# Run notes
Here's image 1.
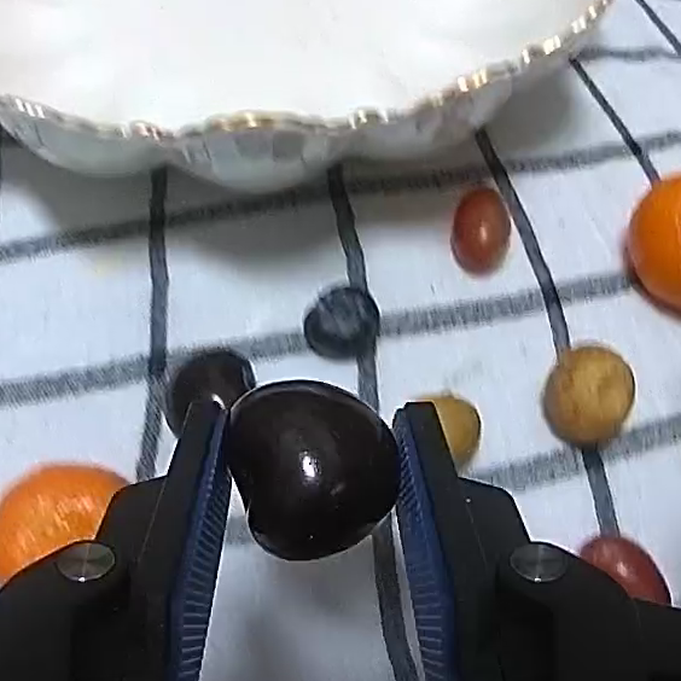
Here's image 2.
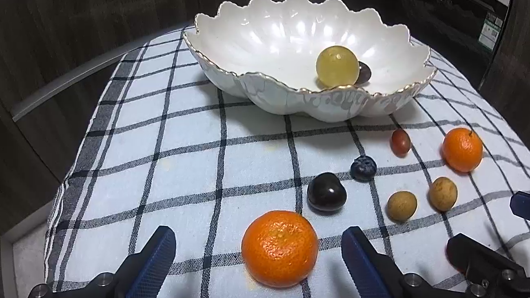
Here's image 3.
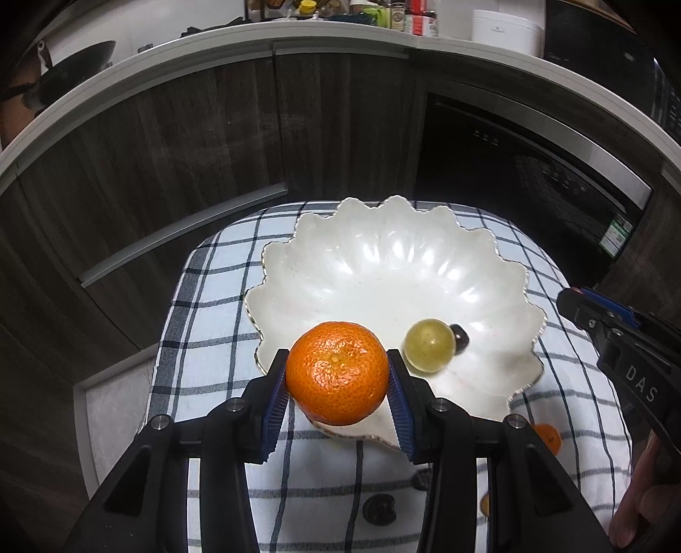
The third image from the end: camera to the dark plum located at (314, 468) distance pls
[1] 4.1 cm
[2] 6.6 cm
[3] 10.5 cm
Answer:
3
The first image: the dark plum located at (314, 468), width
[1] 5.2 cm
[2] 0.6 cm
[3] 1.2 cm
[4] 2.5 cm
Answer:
4
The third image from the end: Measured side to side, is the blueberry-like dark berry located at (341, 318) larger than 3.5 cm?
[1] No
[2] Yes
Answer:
1
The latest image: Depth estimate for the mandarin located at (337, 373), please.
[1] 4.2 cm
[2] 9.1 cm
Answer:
2
